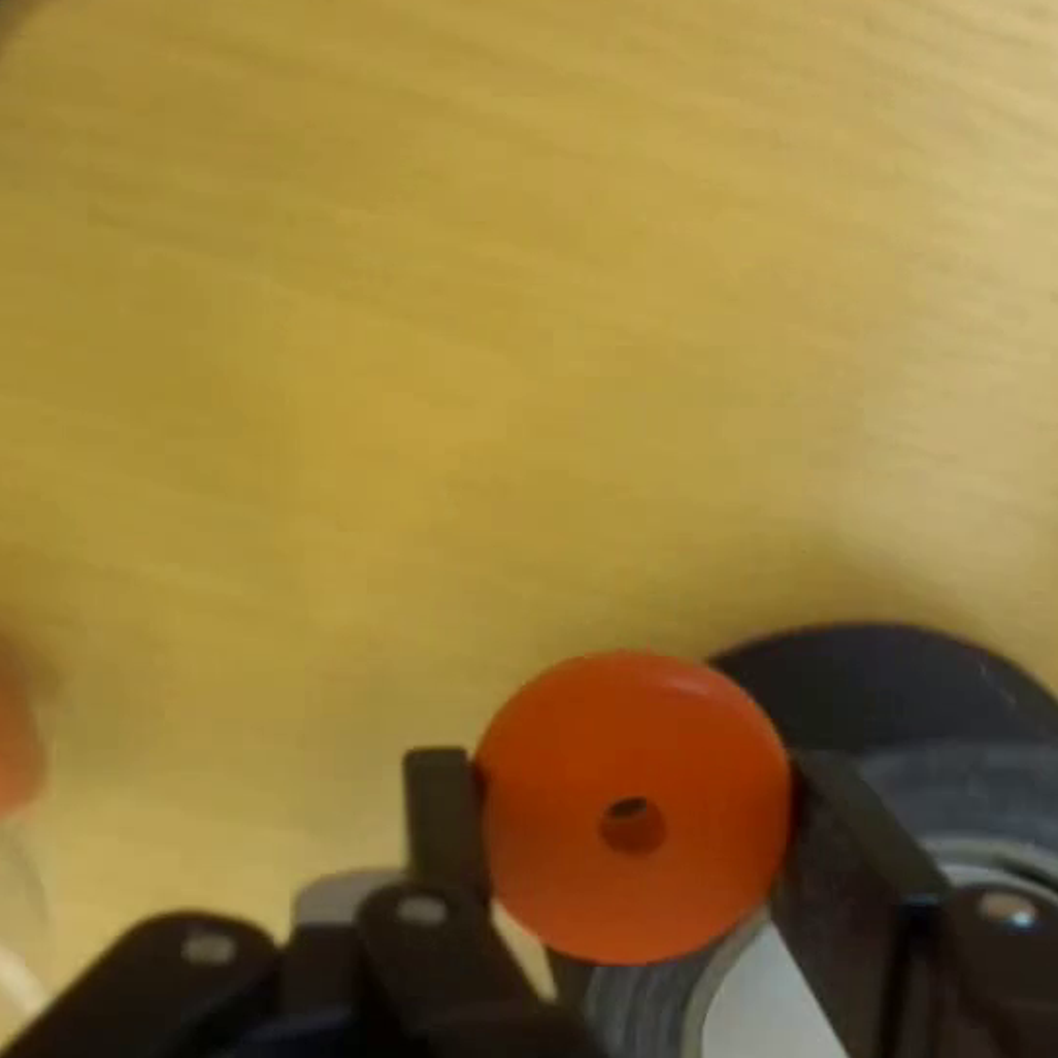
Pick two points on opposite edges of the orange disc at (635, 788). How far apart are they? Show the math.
Real size ≈ 3.6 cm
Edge pixels: (621, 653), (654, 960)
Apparent size = √((654 − 621)² + (960 − 653)²) = 309 px
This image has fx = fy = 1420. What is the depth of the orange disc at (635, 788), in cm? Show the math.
Distance from the camera = focal length × real size / apparent size = 1420 × 3.6 / 309 = 16.5 cm
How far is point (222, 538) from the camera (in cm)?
26.1
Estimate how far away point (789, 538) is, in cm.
26.8
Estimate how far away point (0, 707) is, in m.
0.265
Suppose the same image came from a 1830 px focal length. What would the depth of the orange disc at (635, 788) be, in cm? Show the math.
Distance from the camera = focal length × real size / apparent size = 1830 × 3.6 / 309 = 21.3 cm
